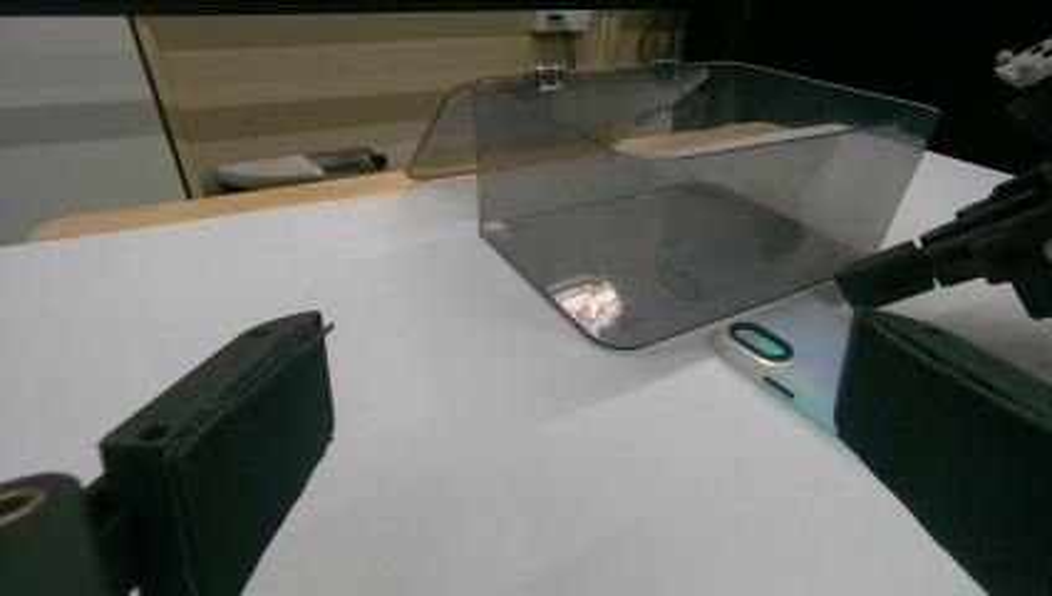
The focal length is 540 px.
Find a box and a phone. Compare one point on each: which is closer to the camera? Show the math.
Box: pixel (695, 182), depth: about 22.1 cm
Phone: pixel (782, 341), depth: about 26.6 cm
Comparison: 22.1 < 26.6
Closer: box
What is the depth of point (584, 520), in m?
0.184
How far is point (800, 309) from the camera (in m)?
0.298
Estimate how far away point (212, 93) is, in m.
1.201
